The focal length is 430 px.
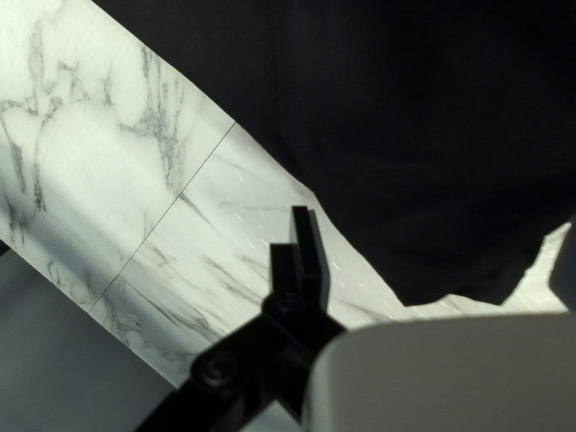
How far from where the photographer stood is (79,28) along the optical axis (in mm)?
226

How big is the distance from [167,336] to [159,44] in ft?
1.08

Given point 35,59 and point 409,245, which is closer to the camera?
point 409,245

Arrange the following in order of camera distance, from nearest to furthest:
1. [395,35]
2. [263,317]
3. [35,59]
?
[263,317] < [395,35] < [35,59]

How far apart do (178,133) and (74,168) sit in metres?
0.13

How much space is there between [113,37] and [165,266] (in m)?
0.19

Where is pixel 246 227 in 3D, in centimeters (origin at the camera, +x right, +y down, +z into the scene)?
(-2.6, 0.7, 26.9)

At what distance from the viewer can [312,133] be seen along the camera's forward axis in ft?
0.60

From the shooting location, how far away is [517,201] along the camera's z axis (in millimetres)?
157

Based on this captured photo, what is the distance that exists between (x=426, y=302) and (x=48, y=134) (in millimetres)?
278

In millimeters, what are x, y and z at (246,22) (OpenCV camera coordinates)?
(-17, -78, 175)

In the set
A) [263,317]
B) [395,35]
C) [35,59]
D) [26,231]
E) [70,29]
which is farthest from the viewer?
[26,231]

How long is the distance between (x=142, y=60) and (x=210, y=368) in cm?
18.3

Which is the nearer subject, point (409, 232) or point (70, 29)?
point (409, 232)

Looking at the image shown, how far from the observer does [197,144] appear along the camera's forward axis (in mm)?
242

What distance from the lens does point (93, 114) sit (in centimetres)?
26.7

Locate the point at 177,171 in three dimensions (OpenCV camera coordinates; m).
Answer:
(-0.069, -0.028, 0.265)

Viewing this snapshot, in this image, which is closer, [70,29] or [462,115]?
[462,115]

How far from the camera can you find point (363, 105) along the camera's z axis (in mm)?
166

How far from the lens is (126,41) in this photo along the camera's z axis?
8.55 inches

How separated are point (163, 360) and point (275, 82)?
0.41 meters

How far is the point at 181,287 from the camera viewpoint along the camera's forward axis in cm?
36.1

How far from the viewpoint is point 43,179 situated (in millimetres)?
352
